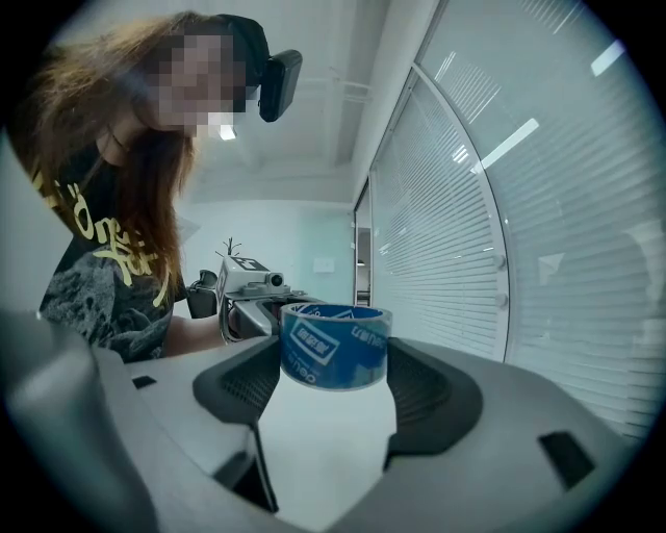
Input: Determine the distance from the spot at (272, 229) to the spot at (430, 308).
Options: 7.8ft | 14.5ft
Output: 7.8ft
Input: Determine the distance from the spot at (278, 391) to the spot at (193, 256).
Options: 2.4ft | 9.9ft | 4.9ft | 20.1ft
Output: 9.9ft
Input: Determine the distance from the spot at (292, 198) to the spot at (332, 257).
Options: 4.1ft | 14.5ft | 6.2ft | 9.5ft
Output: 4.1ft
Input: In this picture, how far from the camera is the spot at (292, 198)?
Options: 8.3ft | 5.1ft
Output: 8.3ft
